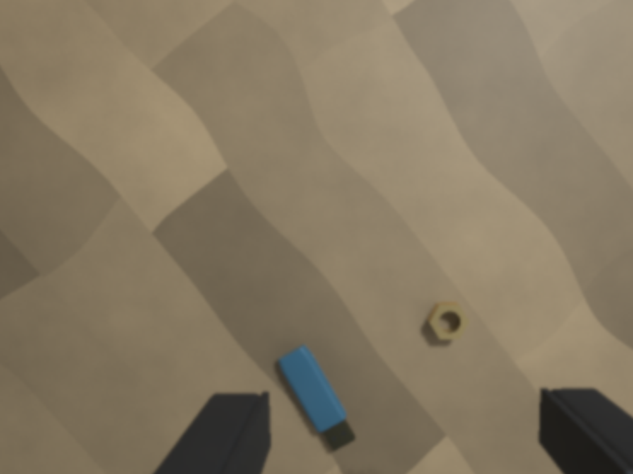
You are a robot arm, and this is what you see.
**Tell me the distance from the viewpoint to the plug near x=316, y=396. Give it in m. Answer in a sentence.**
It's 0.228 m away.

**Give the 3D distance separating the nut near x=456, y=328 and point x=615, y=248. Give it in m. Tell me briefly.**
Somewhere around 0.085 m.

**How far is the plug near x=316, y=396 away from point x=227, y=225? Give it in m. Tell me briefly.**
Approximately 0.090 m.

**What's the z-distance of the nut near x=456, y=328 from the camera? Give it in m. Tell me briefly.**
Close to 0.224 m.

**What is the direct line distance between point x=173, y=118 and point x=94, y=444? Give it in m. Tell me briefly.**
Approximately 0.161 m.

